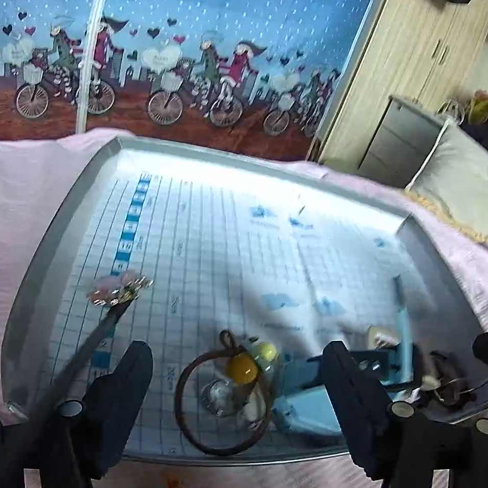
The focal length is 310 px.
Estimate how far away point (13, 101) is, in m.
0.570
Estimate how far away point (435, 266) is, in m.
0.294
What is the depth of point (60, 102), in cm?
63.4
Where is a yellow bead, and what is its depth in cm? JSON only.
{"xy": [242, 369], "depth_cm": 15.7}
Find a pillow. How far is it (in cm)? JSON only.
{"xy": [460, 178], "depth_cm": 63.8}
